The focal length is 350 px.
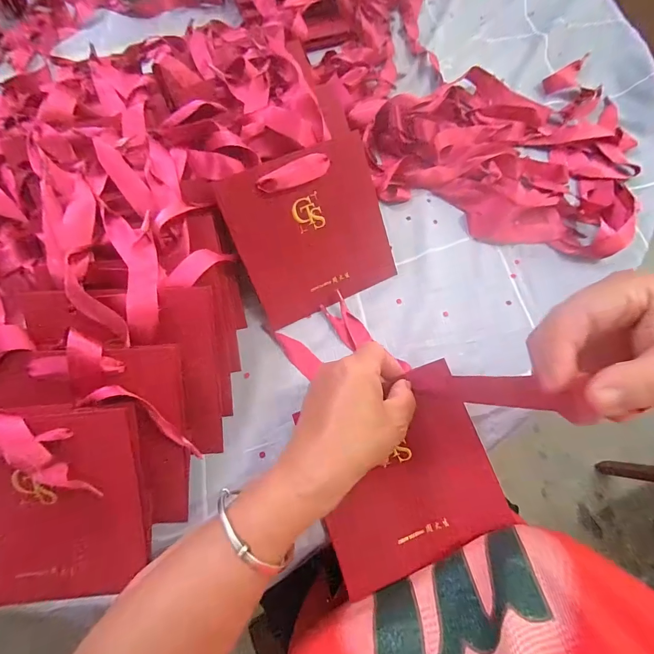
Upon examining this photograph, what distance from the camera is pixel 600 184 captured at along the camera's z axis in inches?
15.97

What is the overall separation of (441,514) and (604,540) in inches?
49.01

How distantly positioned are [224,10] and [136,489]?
2.321 feet

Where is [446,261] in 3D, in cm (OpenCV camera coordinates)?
(12.4, -6.9, 36.4)

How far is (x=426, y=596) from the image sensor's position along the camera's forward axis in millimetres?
231

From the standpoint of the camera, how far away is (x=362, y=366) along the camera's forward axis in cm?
24.5

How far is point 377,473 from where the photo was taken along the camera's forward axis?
28.3cm

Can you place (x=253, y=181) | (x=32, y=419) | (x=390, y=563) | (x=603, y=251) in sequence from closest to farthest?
1. (x=32, y=419)
2. (x=390, y=563)
3. (x=253, y=181)
4. (x=603, y=251)

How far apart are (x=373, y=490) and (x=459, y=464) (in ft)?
0.237

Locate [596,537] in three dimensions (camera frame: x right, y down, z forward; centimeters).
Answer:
(83.8, 65.5, 108.8)

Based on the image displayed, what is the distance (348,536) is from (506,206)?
0.364m

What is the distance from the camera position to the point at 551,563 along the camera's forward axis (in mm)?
221

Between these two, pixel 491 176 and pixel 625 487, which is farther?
pixel 625 487

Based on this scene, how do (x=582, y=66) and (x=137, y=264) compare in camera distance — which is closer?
(x=137, y=264)

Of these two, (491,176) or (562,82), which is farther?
(562,82)

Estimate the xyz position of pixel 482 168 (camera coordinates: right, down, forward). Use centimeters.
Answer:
(17.6, -18.0, 39.6)

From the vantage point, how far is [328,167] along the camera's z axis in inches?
12.04

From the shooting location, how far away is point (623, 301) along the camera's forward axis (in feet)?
0.569

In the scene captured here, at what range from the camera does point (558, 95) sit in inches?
19.08

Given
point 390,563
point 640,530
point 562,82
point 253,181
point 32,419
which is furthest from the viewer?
point 640,530

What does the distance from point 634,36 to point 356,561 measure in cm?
79.0

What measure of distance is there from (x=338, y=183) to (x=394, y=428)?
215 mm

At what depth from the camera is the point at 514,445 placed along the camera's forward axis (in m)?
1.162
